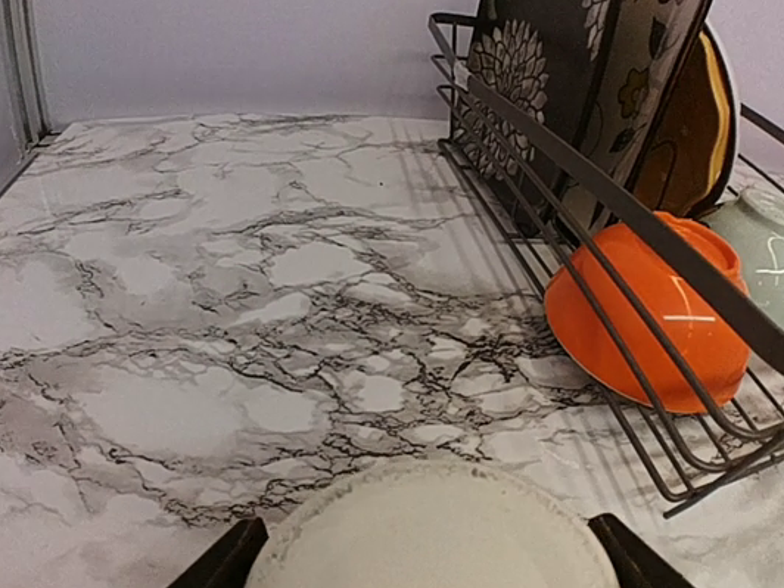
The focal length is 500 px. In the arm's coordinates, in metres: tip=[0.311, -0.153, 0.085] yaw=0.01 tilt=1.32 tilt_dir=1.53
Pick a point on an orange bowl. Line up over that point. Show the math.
Orange bowl: pixel (702, 336)
Going straight down, the gripper lands at: (426, 546)
Gap right in the image ≈ 0.121 m
Gap up in the image ≈ 0.093 m
Image right, in the arm's axes = (cos(yaw), sin(yaw)) = (cos(0.01), sin(0.01)) = (1.000, 0.010)
Image up, in the arm's axes = (-sin(yaw), cos(yaw)) = (-0.010, 1.000)
Move = gap right × image right + gap up × image up = 0.121 × (1.000, 0.010) + 0.093 × (-0.010, 1.000) = (0.120, 0.094) m
Goal = tip + move = (0.311, -0.153) + (0.120, 0.094) = (0.431, -0.059) m
Length of the move = √(0.120² + 0.094²) = 0.152 m
Lined up to begin with (within 0.02 m)? 0.152 ≥ 0.02, so no
